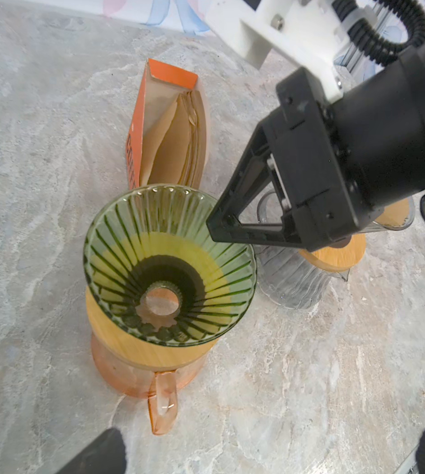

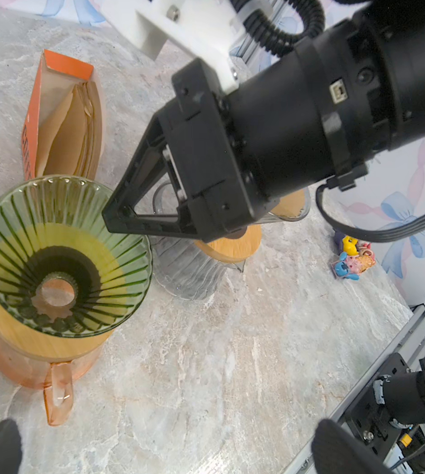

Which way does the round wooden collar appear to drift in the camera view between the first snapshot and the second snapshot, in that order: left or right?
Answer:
Left
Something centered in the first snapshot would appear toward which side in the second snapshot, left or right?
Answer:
Left
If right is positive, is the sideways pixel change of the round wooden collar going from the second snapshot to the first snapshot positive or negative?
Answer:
Positive
